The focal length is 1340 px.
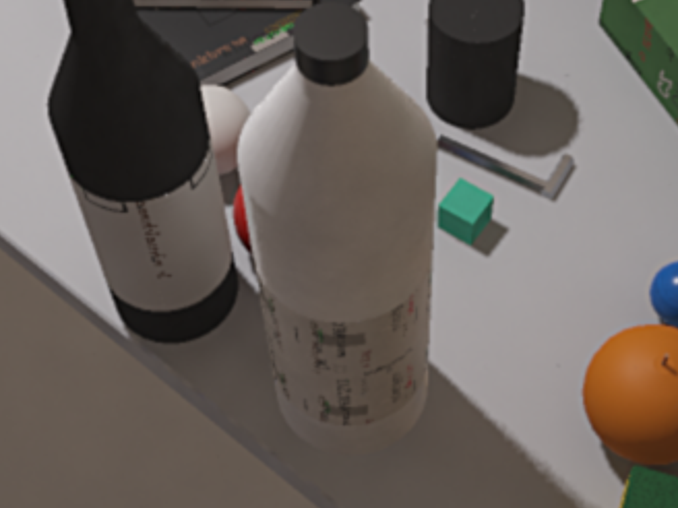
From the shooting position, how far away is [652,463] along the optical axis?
726mm

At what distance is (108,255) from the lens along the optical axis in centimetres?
73.4

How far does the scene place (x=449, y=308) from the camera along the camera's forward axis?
812 millimetres

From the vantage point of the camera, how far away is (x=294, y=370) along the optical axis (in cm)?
69.5

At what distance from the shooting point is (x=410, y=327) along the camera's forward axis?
66.5cm

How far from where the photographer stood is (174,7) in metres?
0.923
